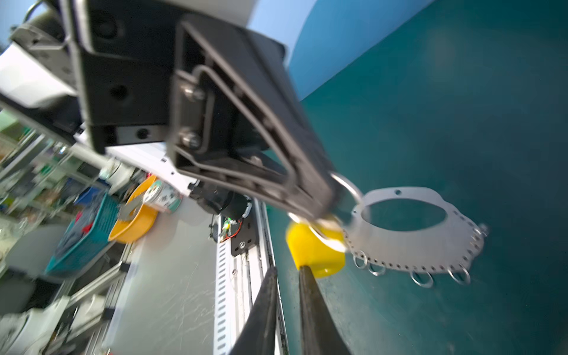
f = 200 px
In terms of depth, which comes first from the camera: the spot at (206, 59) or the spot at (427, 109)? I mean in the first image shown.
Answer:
the spot at (206, 59)
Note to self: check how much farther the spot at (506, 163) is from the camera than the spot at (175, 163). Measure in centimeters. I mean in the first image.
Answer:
17.9 cm
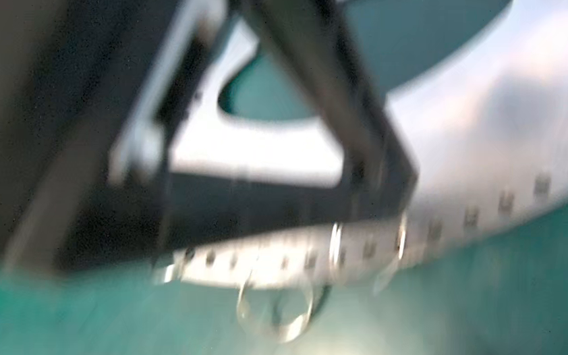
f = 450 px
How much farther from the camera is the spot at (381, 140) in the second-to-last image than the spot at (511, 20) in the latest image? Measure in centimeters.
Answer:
26.4 cm
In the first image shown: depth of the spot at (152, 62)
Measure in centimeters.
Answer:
7.1 cm
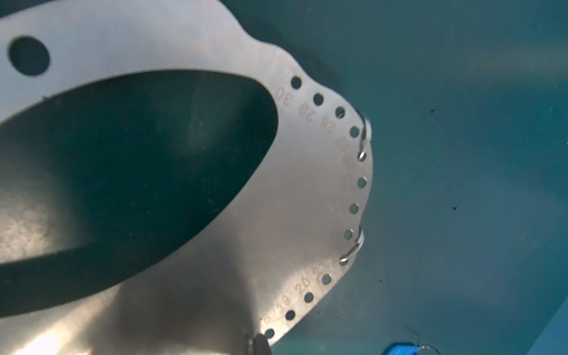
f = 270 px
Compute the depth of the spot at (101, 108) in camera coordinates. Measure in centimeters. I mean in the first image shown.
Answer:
7.0 cm
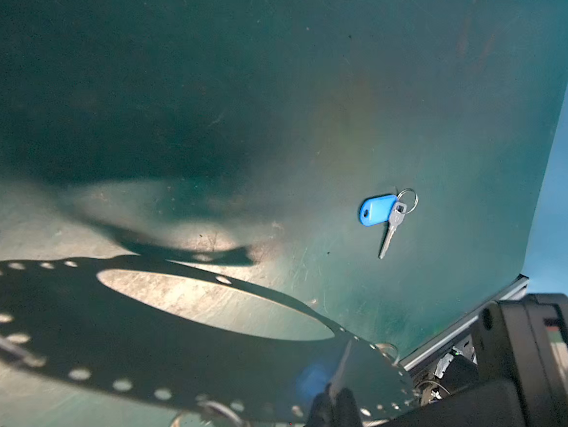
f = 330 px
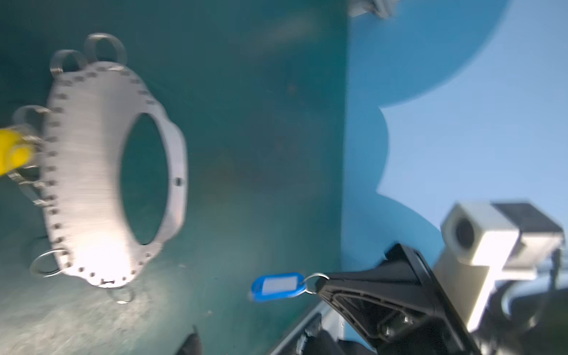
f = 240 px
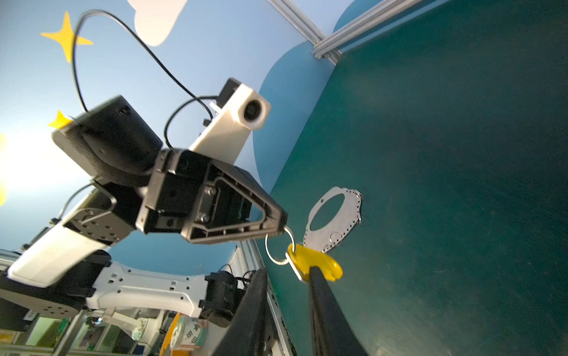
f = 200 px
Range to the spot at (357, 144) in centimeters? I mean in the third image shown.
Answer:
12.3 cm
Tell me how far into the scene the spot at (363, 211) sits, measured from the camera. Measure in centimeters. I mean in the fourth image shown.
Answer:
26.8 cm
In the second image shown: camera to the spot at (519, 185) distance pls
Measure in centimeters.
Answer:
11.8 cm
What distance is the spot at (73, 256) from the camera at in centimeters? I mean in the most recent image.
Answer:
26.2 cm
